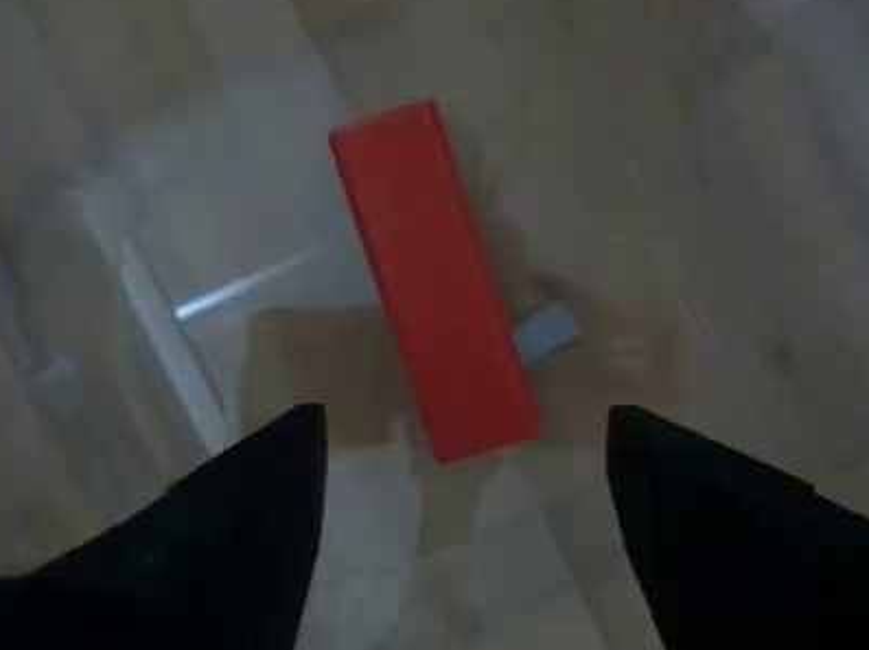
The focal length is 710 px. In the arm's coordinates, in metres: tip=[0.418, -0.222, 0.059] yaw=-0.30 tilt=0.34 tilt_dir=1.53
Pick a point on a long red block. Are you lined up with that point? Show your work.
Long red block: pixel (438, 294)
Spot straight below the gripper: (471, 394)
Offset right in the image ≈ -0.007 m
Offset up in the image ≈ 0.021 m
Image right, in the arm's axes = (cos(yaw), sin(yaw)) = (cos(-0.30), sin(-0.30)) = (0.955, -0.296)
Image up, in the arm's axes = (-sin(yaw), cos(yaw)) = (0.296, 0.955)
Move = offset right × image right + offset up × image up = -0.007 × (0.955, -0.296) + 0.021 × (0.296, 0.955) = (0.000, 0.022) m
Target = tip + move = (0.418, -0.222) + (0.000, 0.022) = (0.418, -0.200) m
Distance to move = √(0.000² + 0.022²) = 0.022 m
Lined up (within 0.02 m)? 0.022 ≥ 0.02, so no
